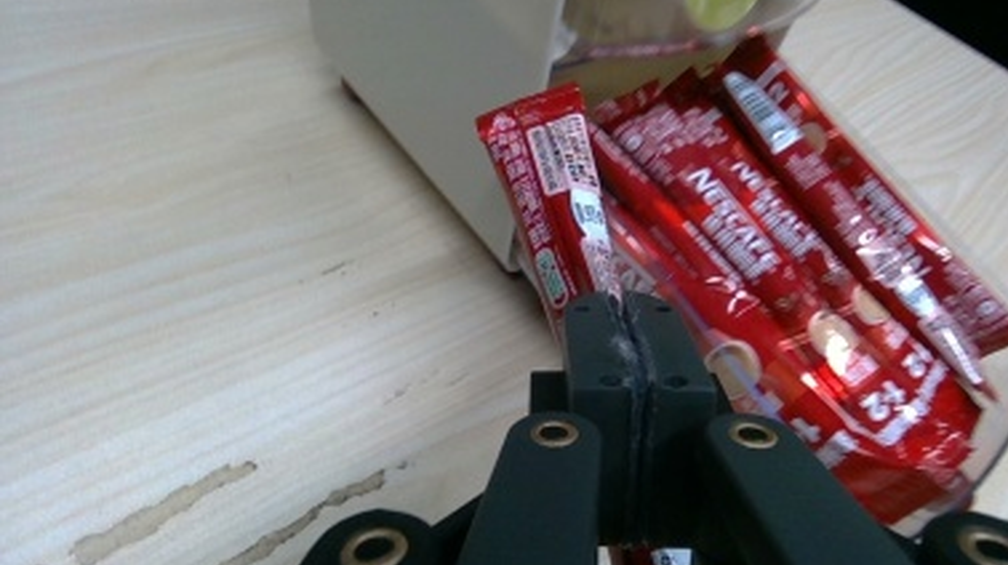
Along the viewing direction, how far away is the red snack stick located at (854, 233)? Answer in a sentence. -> The red snack stick located at (854, 233) is at a depth of 0.196 m.
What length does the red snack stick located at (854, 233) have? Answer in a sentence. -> The longest measurement of the red snack stick located at (854, 233) is around 0.143 m.
